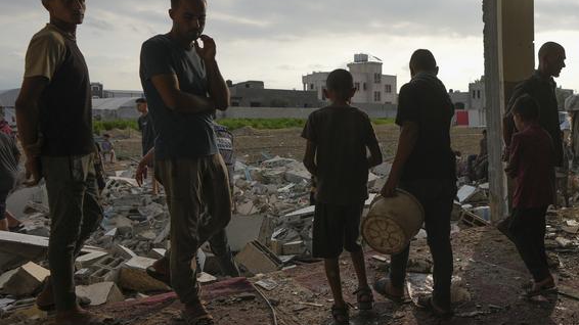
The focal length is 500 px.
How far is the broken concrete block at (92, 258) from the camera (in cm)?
549.2
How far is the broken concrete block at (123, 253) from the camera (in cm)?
580.1
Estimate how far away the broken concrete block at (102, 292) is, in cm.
392.2
